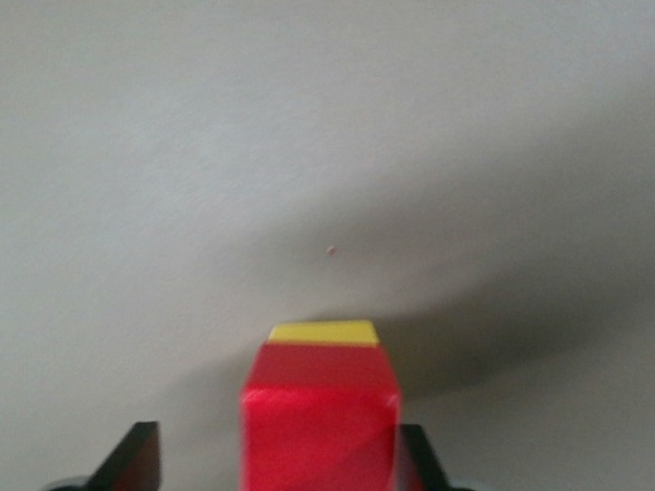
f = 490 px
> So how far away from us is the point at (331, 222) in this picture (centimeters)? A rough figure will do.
24 cm
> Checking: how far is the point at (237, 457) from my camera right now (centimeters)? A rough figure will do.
26 cm
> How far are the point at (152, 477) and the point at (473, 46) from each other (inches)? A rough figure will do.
9 in
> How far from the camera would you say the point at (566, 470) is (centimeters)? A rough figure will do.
26 cm
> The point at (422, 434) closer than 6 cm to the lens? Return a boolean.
false
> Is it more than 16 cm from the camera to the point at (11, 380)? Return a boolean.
true
